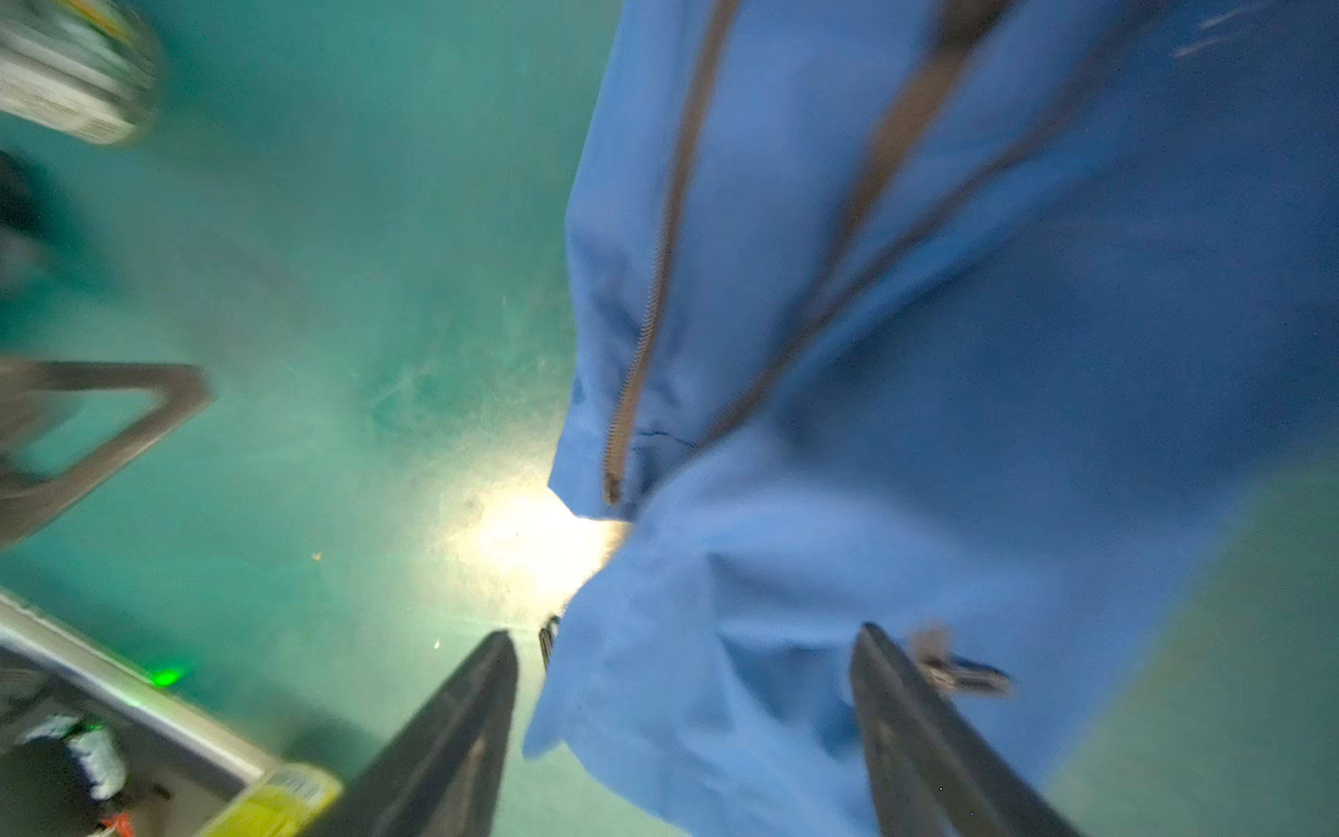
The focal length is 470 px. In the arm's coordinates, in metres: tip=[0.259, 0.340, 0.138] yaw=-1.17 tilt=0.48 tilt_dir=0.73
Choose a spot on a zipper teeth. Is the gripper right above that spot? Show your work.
Zipper teeth: at (662, 294)
Spot straight below the gripper: (708, 503)
Error right in the picture ~ -0.013 m
Error up in the picture ~ 0.082 m
Picture right, in the arm's axes = (cos(yaw), sin(yaw)) = (cos(-1.17), sin(-1.17)) = (0.390, -0.921)
Picture up, in the arm's axes = (-sin(yaw), cos(yaw)) = (0.921, 0.390)
Move = error right * picture right + error up * picture up = -0.013 * (0.390, -0.921) + 0.082 * (0.921, 0.390) = (0.070, 0.044) m
Goal = tip + move = (0.259, 0.340) + (0.070, 0.044) = (0.329, 0.384) m
Length of the move = sqrt(0.070**2 + 0.044**2) = 0.083 m
Lined up (within 0.02 m)? 0.083 >= 0.02, so no
